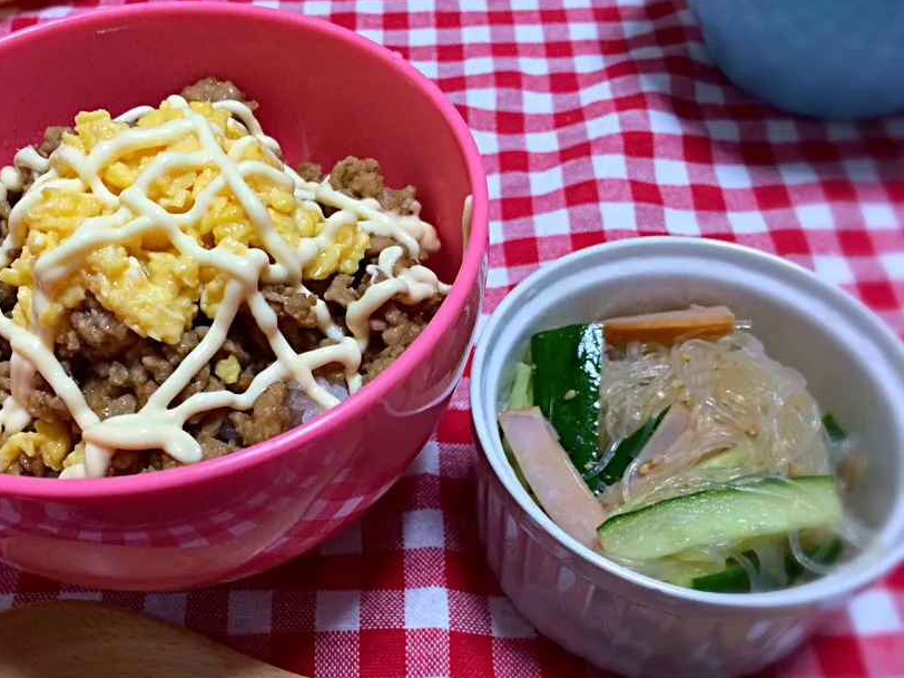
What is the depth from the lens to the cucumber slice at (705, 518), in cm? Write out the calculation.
Edges: (599, 538), (838, 496)
True size across the view ≈ 4.8 cm
Apparent size = sqrt((838 - 599)^2 + (538 - 496)^2) = 243 px
Focal length ≈ 890 px
Depth = focal length * true size / apparent size = 890 * 4.8 / 243 = 17.6 cm
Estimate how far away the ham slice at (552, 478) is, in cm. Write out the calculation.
Edges: (509, 410), (598, 551)
True size across the view ≈ 3.5 cm
Apparent size = sqrt((598 - 509)^2 + (551 - 410)^2) = 167 px
Depth = focal length * true size / apparent size = 890 * 3.5 / 167 = 18.7 cm
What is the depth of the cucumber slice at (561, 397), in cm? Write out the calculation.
Edges: (580, 323), (580, 472)
True size across the view ≈ 3.4 cm
Apparent size = 472 - 323 = 149 px
Depth = focal length * true size / apparent size = 890 * 3.4 / 149 = 20.3 cm
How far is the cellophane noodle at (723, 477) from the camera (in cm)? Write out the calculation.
Edges: (738, 328), (736, 593)
True size across the view ≈ 6.0 cm
Apparent size = sqrt((738 - 736)^2 + (593 - 328)^2) = 265 px
Depth = focal length * true size / apparent size = 890 * 6.0 / 265 = 20.2 cm
